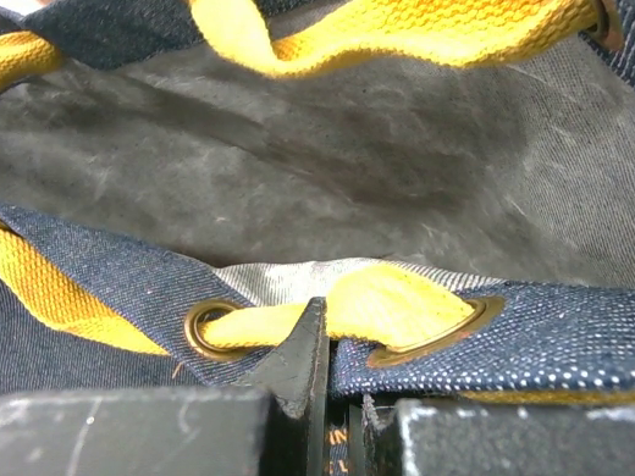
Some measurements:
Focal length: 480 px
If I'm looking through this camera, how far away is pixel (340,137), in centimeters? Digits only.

20.4

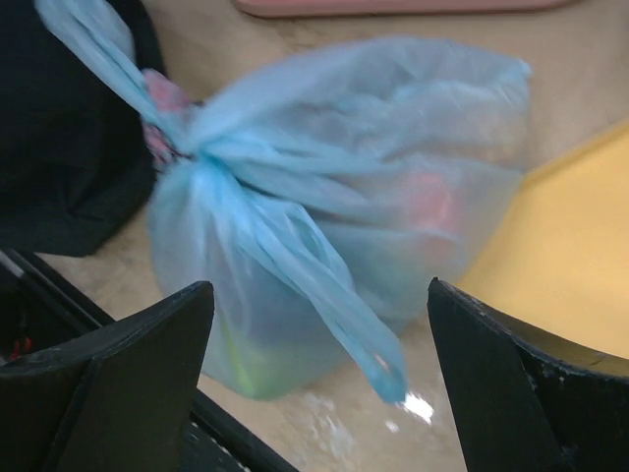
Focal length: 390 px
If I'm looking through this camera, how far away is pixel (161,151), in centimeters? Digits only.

23.2

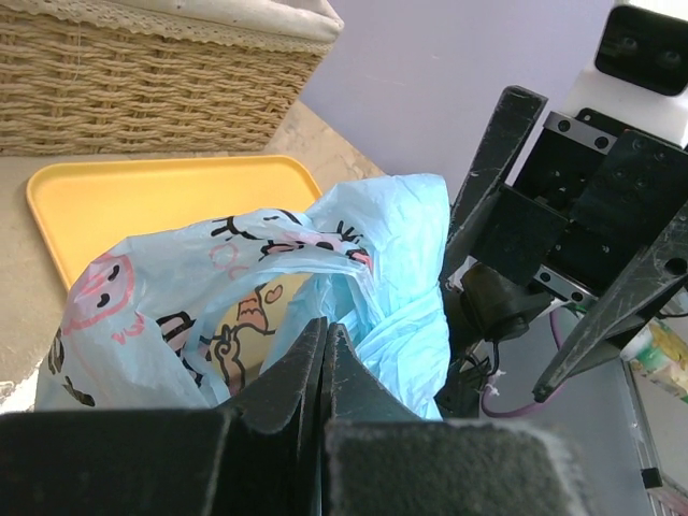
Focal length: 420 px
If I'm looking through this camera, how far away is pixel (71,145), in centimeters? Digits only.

35.8

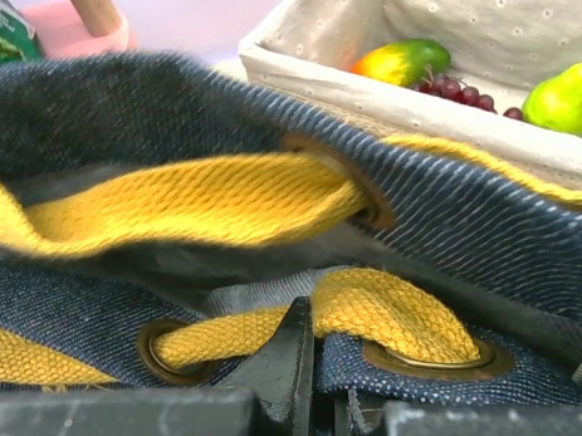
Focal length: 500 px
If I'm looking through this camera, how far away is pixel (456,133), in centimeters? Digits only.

34.1

